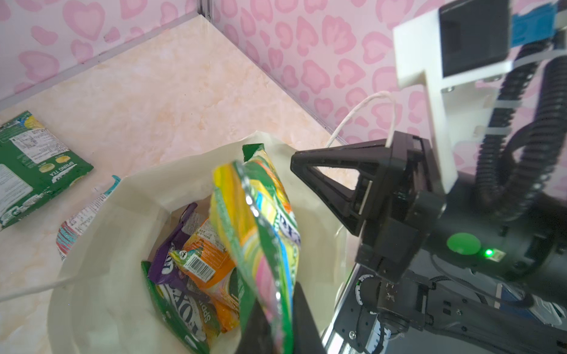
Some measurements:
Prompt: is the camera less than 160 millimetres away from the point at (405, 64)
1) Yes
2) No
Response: 1

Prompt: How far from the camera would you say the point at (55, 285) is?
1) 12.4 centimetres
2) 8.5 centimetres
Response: 1

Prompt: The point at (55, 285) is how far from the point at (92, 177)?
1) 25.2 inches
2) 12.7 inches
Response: 2

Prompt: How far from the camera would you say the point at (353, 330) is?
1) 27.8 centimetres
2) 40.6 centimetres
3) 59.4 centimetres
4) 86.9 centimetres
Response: 2

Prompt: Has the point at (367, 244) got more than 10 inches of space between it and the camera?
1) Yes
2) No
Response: 2

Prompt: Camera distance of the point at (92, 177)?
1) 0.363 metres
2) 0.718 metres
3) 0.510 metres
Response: 1

